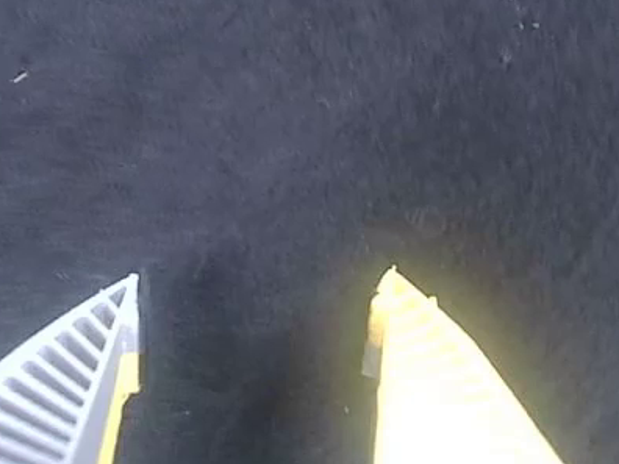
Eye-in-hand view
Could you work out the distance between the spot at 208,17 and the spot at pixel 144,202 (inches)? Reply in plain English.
My estimate is 1.6 in.
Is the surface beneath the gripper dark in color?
Yes, the surface beneath the gripper is dark in color.
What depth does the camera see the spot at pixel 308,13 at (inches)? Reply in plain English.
It's roughly 5.8 in from the lens.
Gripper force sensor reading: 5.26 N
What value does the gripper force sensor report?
The gripper force sensor reports 5.26 N.
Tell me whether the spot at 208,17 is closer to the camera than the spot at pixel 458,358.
no
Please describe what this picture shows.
The picture shows two ribbed, pointed gripper fingers, the right one brightly lit in yellow, over a dark, textured surface with a few small light specks.
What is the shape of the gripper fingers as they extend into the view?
The gripper fingers are tapered, each narrowing to a point.
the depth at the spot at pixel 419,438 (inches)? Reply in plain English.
Depth: 3.6 in.
